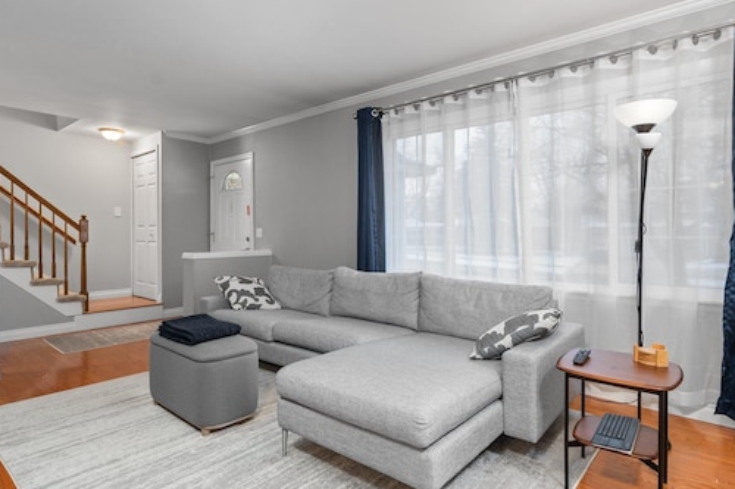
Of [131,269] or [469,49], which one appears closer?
[469,49]

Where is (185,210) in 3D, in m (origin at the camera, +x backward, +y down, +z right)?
(-6.42, -0.49, -2.63)

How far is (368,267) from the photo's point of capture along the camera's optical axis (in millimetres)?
4254

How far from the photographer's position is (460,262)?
3.69m

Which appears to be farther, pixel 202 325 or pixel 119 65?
pixel 119 65

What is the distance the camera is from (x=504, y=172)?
340 centimetres

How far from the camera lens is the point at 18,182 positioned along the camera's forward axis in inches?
206

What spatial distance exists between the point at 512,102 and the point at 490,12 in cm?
76

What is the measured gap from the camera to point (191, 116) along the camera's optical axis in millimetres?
5334

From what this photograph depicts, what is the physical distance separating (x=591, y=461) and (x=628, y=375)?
647 mm

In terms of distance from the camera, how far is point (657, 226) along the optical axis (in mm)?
2789

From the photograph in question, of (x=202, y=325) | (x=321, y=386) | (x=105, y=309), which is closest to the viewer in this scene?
(x=321, y=386)

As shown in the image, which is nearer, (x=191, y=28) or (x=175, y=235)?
(x=191, y=28)

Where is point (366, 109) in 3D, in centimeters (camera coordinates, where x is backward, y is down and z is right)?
(-430, -132, -1)

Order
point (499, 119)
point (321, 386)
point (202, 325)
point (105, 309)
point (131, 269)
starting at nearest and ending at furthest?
1. point (321, 386)
2. point (202, 325)
3. point (499, 119)
4. point (105, 309)
5. point (131, 269)

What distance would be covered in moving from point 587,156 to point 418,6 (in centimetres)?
151

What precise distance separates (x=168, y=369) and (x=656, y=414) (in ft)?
10.3

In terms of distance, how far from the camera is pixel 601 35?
119 inches

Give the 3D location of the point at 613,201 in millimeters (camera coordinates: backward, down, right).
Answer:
(-2936, -286, 1638)

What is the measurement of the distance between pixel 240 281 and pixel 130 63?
2.09 metres

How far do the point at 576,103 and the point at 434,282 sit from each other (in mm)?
1612

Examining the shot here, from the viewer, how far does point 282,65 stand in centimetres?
366

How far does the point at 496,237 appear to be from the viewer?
11.4ft
